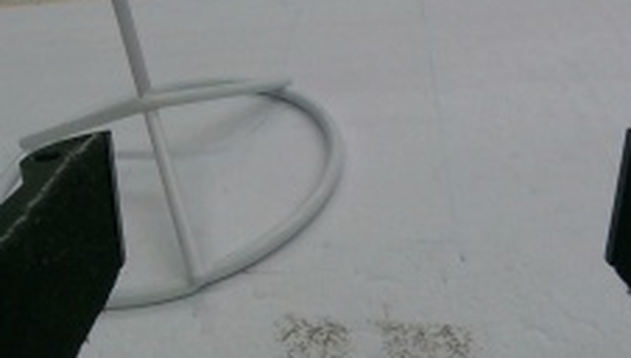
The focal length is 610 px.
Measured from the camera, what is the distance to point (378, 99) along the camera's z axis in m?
0.262

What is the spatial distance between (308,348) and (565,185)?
103 mm

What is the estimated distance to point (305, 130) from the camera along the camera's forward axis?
0.249 metres

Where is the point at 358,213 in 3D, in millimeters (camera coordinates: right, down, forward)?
(14, 11, 204)

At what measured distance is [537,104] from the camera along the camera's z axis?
9.70 inches

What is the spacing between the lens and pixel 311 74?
0.946 ft

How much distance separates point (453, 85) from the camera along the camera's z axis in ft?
0.872

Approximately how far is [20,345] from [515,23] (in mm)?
292

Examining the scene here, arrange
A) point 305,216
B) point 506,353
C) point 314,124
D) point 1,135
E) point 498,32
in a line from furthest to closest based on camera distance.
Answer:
point 498,32, point 1,135, point 314,124, point 305,216, point 506,353

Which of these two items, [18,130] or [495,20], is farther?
[495,20]

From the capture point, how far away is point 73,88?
0.304m

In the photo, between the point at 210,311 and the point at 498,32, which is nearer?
the point at 210,311

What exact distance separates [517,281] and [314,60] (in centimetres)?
16.3

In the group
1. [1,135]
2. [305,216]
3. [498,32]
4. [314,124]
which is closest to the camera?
[305,216]

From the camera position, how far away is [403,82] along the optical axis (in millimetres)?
272

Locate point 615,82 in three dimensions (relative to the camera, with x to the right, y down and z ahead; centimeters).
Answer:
(12.5, -4.0, 25.3)

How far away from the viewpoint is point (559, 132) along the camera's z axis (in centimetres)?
22.9

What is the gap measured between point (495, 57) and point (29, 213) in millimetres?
248

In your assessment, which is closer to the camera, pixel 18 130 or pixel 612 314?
pixel 612 314

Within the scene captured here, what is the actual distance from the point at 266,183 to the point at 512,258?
0.089m

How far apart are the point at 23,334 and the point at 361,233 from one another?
0.135 metres

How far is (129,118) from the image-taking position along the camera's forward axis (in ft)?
0.896

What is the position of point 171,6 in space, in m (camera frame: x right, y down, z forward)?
(-0.094, -0.112, 0.388)
